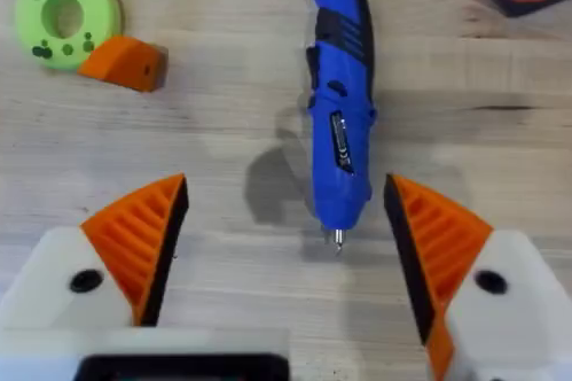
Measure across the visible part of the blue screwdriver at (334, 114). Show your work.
Actual size ≈ 5.3 cm
Edges: (311, 115), (375, 113)
Size in the image = √((375 − 311)² + (115 − 113)²) = 64 px
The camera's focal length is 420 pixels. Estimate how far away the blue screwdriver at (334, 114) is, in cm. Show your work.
Depth = focal length × actual size / size in the image = 420 × 5.3 / 64 = 34.8 cm
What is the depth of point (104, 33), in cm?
35.6
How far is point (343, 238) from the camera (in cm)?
37.3
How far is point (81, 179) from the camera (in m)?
0.390
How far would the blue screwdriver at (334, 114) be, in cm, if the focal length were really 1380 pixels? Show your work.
Depth = focal length × actual size / size in the image = 1380 × 5.3 / 64 = 114.3 cm
